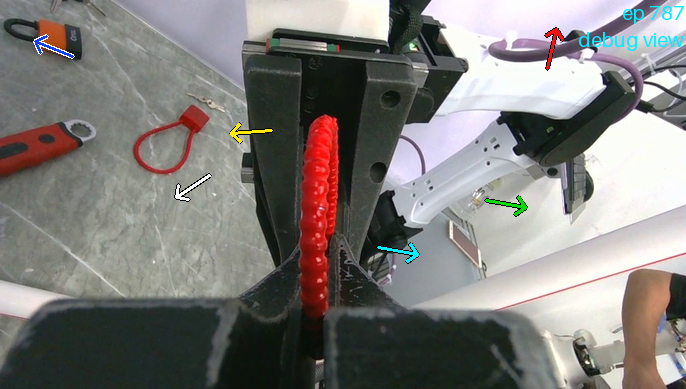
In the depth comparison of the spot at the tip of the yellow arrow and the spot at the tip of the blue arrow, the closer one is the spot at the tip of the blue arrow.
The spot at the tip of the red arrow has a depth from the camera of 639 millimetres.
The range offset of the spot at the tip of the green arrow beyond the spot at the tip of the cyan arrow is 410 millimetres.
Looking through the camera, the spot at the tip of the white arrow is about 458 millimetres away.
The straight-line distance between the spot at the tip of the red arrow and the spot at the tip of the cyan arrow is 521 millimetres.
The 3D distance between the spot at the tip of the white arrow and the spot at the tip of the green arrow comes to 1146 millimetres.
